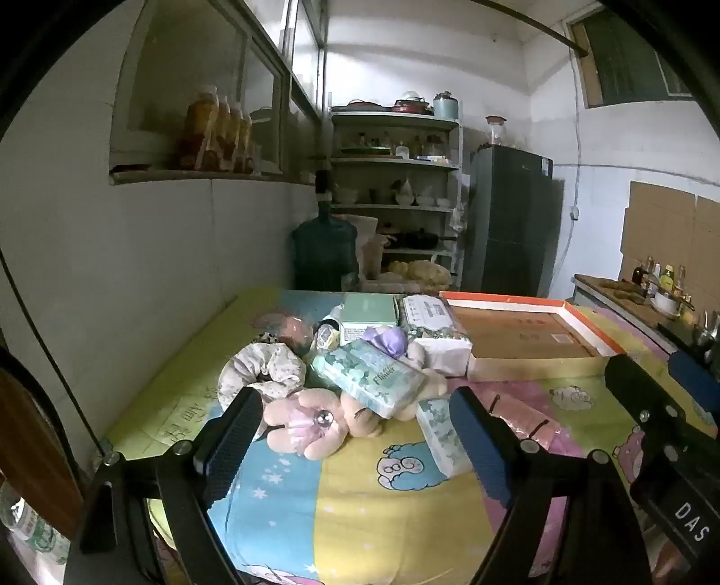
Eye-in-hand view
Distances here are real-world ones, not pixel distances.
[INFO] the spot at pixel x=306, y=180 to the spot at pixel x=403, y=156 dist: 1.03m.
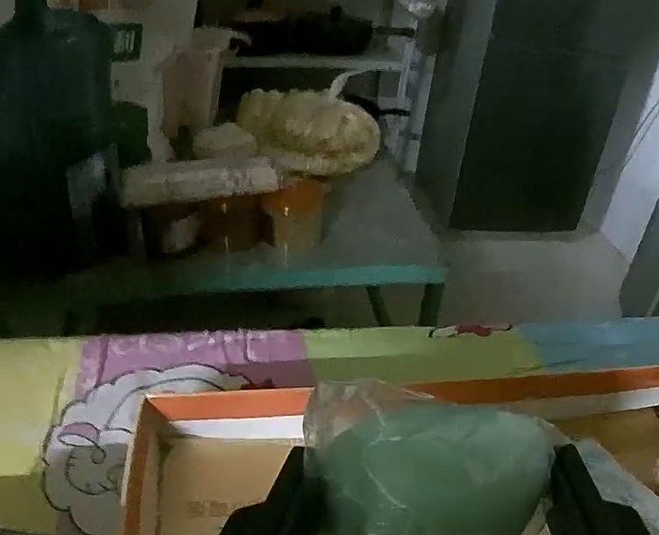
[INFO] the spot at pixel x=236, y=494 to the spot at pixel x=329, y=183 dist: 0.91m.
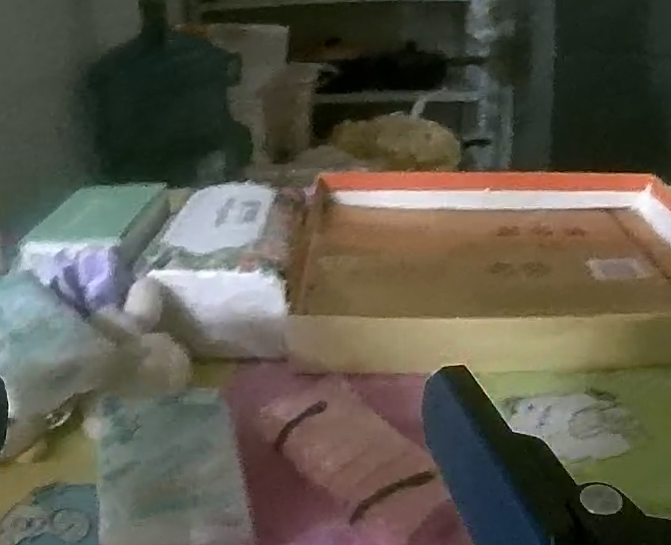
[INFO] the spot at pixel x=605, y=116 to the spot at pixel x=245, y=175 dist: 1.38m.
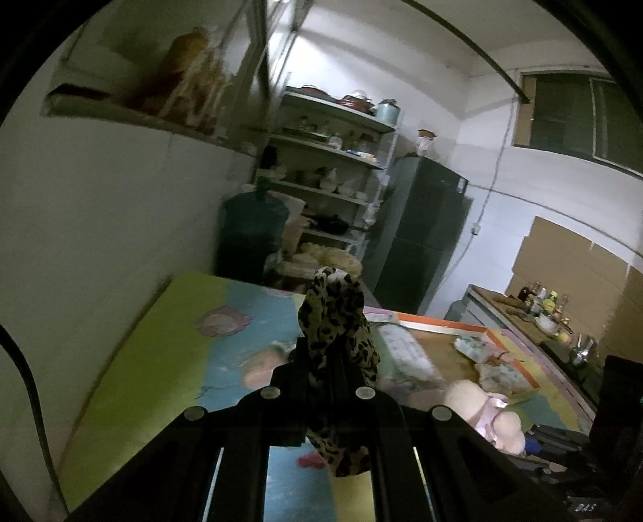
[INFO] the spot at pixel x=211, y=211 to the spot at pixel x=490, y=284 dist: 2.02m.
